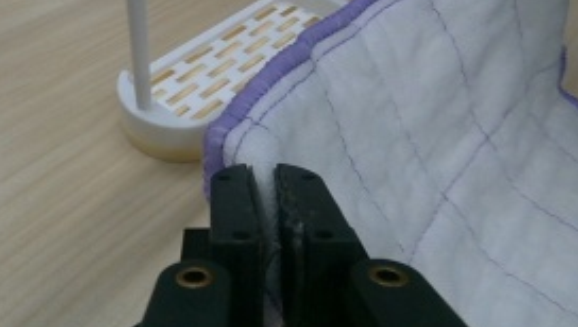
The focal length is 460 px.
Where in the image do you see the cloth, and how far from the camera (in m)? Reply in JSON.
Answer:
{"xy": [455, 147], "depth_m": 0.219}

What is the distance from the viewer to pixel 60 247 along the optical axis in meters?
0.185

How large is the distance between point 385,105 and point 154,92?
4.87 inches

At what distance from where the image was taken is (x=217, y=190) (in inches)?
3.62

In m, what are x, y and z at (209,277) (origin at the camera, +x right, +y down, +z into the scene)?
(-0.012, 0.017, 0.070)

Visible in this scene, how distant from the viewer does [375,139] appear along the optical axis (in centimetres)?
17.8

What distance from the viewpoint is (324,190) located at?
0.094 meters

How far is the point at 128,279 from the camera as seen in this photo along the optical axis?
18.2 cm

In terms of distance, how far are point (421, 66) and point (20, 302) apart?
187 millimetres

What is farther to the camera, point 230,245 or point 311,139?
point 311,139

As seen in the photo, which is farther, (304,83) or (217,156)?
(304,83)

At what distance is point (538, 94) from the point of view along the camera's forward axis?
0.888 feet

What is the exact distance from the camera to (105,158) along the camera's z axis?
0.724 ft

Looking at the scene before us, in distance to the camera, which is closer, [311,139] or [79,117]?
[311,139]

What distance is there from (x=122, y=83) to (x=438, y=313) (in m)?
0.195

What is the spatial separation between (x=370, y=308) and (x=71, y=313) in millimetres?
146

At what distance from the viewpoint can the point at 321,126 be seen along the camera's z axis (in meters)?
0.147

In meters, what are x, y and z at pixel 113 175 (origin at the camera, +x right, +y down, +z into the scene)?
(-0.085, 0.006, 0.215)
